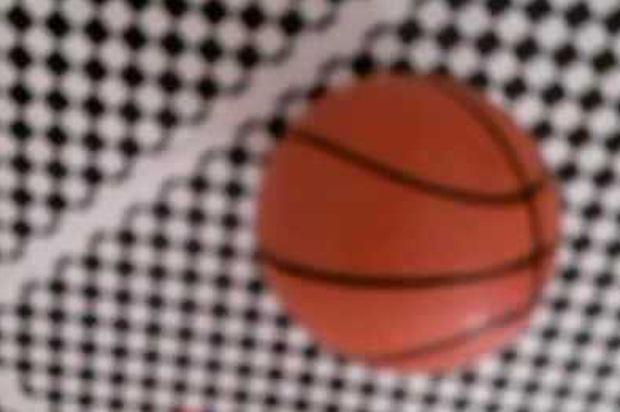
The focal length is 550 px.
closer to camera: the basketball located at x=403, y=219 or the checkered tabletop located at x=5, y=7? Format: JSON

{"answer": "basketball"}

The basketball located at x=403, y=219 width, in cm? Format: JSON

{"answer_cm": 5.1}

